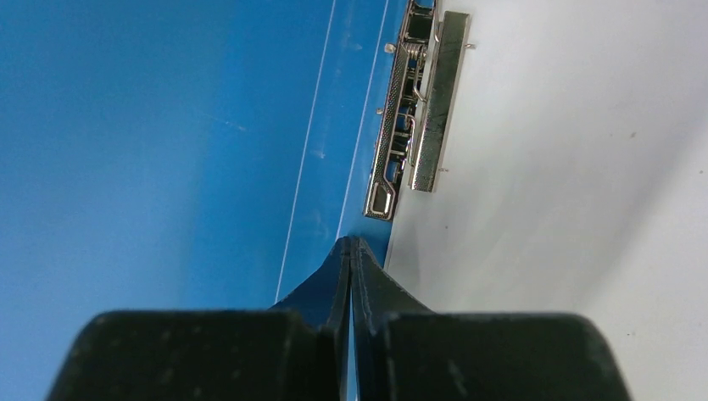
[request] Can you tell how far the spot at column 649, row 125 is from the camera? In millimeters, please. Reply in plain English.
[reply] The camera is separated from the spot at column 649, row 125 by 137mm.
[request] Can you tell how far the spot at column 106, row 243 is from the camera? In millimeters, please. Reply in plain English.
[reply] The camera is separated from the spot at column 106, row 243 by 167mm.
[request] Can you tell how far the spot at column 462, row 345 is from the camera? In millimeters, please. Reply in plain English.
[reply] The camera is separated from the spot at column 462, row 345 by 32mm.
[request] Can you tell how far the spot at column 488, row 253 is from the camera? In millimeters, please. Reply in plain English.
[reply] The camera is separated from the spot at column 488, row 253 by 147mm.
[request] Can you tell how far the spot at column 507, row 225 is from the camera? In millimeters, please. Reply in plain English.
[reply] The camera is separated from the spot at column 507, row 225 by 145mm.
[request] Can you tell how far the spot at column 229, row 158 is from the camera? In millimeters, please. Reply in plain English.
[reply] The camera is separated from the spot at column 229, row 158 by 164mm.
